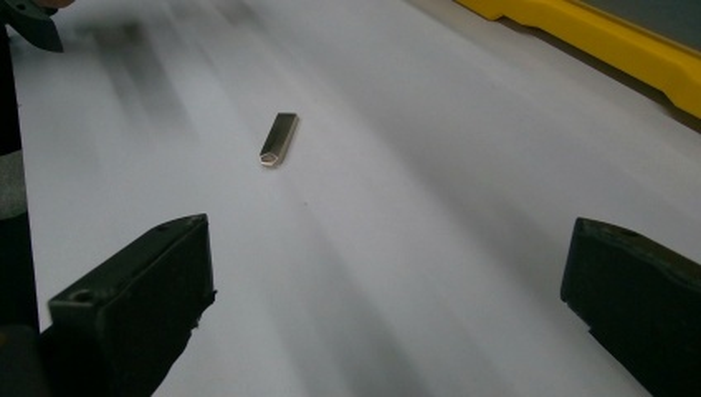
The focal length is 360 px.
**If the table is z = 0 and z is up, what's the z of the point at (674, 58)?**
It's 1.0 inches up.

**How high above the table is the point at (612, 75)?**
Its height is 0.0 inches.

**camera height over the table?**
It's 5.8 inches up.

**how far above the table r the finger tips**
The drop is 1.9 inches.

